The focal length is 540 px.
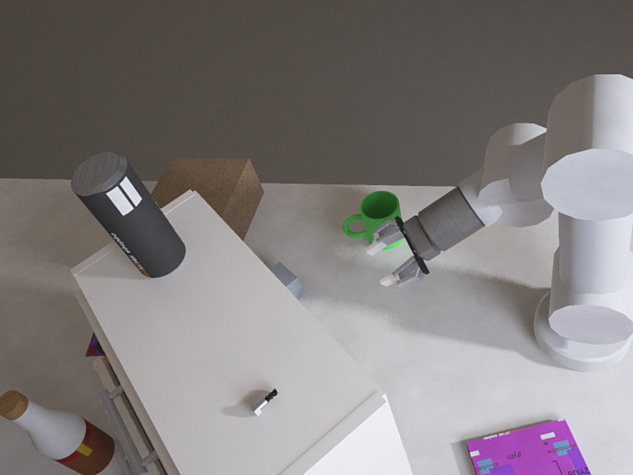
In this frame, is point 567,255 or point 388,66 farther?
point 388,66

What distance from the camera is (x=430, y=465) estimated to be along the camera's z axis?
701 millimetres

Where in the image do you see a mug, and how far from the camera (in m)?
(375, 209), 0.945 m

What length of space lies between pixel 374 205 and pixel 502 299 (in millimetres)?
261

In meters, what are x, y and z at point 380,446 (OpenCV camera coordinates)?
(0.056, 0.181, 0.469)

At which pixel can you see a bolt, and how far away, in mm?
(263, 402), 438 mm

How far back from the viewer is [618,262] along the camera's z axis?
23.21 inches

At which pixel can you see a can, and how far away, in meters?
(128,213), 0.487 meters

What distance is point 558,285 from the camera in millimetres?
674

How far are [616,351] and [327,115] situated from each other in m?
1.77

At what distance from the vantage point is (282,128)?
2.32 meters

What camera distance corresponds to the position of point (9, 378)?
3.127ft

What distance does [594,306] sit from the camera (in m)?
0.62

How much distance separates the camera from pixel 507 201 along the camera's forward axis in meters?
0.69

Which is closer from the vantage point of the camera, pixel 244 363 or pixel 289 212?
pixel 244 363

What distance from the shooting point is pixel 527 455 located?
0.67 metres

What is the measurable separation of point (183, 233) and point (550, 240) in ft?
1.93

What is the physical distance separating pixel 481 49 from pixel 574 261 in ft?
6.48

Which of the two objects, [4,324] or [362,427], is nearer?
[362,427]

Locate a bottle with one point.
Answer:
(63, 435)

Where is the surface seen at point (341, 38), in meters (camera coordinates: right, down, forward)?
(0.122, -0.977, 2.659)
